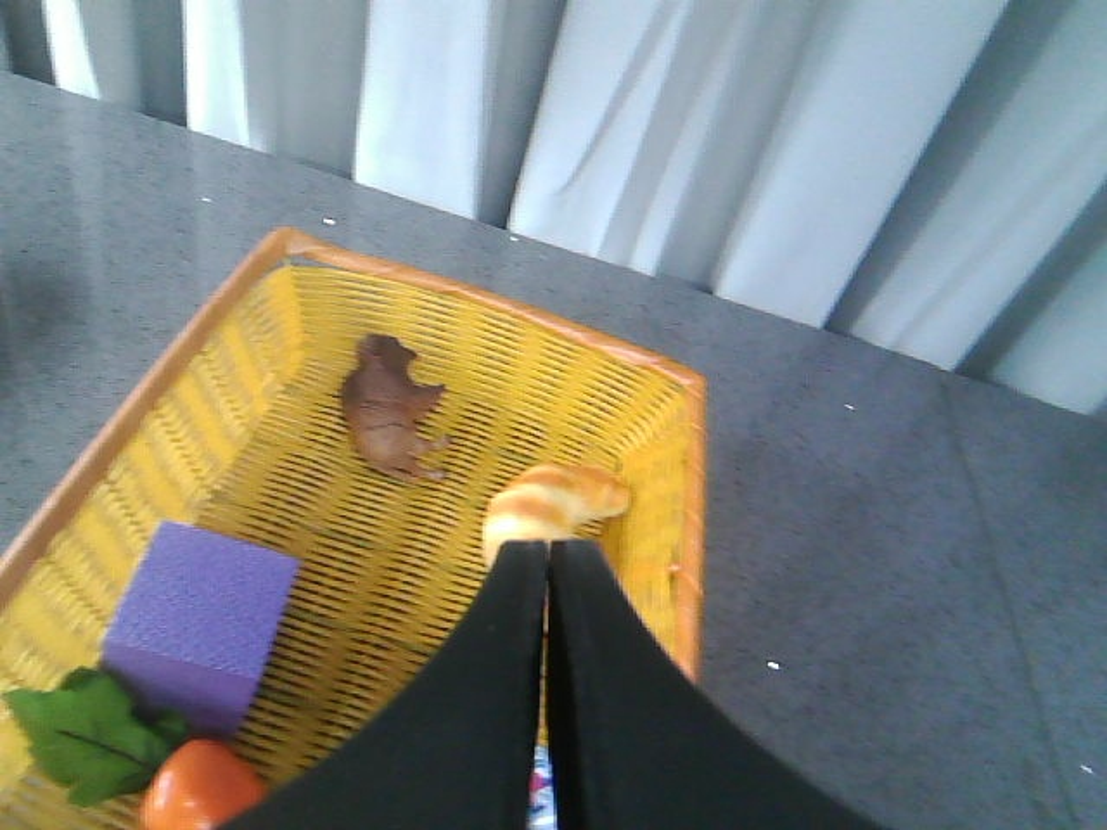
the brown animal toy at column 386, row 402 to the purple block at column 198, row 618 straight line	18.0cm
